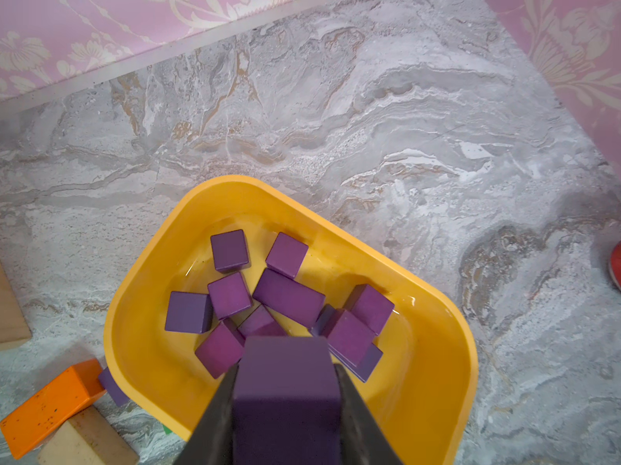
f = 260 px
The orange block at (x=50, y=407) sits 180 mm from the camera.
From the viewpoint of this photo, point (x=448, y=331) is 212 mm away.
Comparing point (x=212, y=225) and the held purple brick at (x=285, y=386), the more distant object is point (x=212, y=225).
